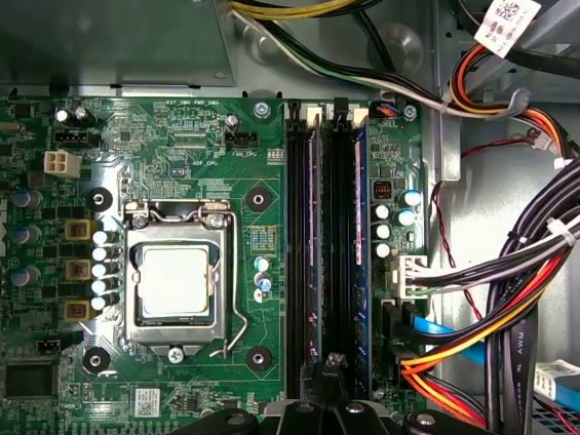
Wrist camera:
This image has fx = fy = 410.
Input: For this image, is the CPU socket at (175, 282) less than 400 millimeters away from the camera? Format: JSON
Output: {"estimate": true}
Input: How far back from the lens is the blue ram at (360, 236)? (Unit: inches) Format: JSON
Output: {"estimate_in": 6.9}
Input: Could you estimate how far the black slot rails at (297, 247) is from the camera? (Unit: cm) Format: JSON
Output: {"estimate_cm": 19.1}
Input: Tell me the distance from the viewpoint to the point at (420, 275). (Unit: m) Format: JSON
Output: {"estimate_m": 0.166}
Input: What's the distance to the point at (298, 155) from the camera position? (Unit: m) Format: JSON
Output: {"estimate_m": 0.194}
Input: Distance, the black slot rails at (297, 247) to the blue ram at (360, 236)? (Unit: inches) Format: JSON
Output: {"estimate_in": 1.2}
